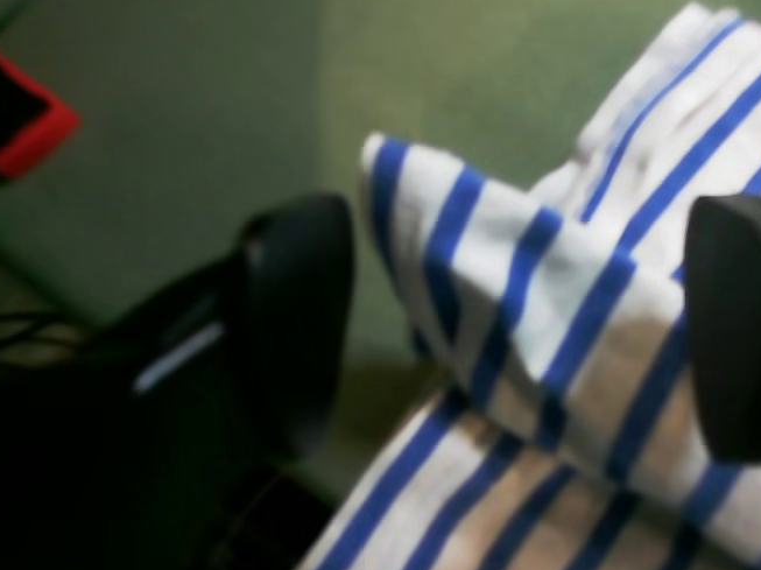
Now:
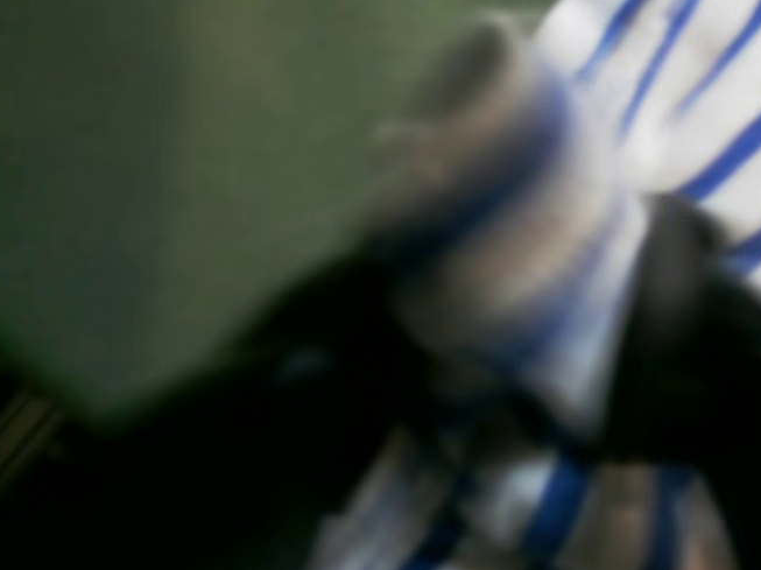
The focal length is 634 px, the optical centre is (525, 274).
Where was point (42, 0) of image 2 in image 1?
[203, 195]
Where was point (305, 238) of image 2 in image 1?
[389, 342]
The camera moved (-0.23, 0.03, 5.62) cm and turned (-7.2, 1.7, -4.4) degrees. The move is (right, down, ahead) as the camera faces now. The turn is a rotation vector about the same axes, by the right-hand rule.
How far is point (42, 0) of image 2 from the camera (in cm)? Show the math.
Same point in image 1: (203, 195)
Lens distortion: small
Without the rotation = (203, 195) rotated by (7.2, -1.7, 4.4) degrees = (180, 84)
Shift in x = 180 - 42 = 138 px
Pixels from centre = 180 - 525 = -345 px
Depth = (focal length · move right - pixels from centre · move ahead) / shift = (634 · (-0.23) - (-345) · 5.62) / 138 = (-145.82 - (-1938.9)) / 138 = 1793.08 / 138 = 13.0 cm
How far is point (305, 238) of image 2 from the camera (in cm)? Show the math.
Same point in image 1: (389, 342)
Lens distortion: small
Without the rotation = (389, 342) rotated by (7.2, -1.7, 4.4) degrees = (368, 251)
Shift in x = 368 - 305 = 63 px
Pixels from centre = 368 - 525 = -157 px
Depth = (focal length · move right - pixels from centre · move ahead) / shift = (634 · (-0.23) - (-157) · 5.62) / 63 = (-145.82 - (-882.34)) / 63 = 736.52 / 63 = 11.7 cm
